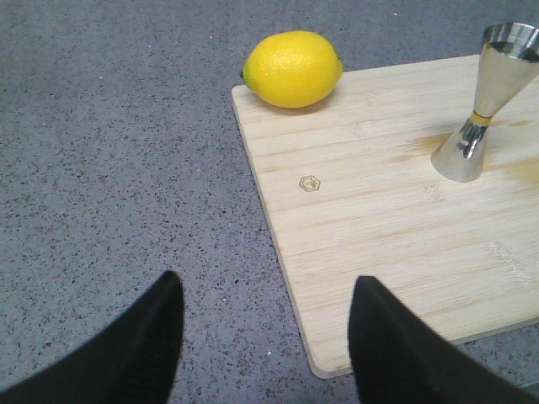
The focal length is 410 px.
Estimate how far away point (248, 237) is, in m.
0.322
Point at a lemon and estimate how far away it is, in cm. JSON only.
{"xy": [292, 69], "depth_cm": 34.7}
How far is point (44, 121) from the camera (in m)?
0.397
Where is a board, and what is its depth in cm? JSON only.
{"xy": [358, 204], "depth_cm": 32.3}
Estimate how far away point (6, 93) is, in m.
0.422
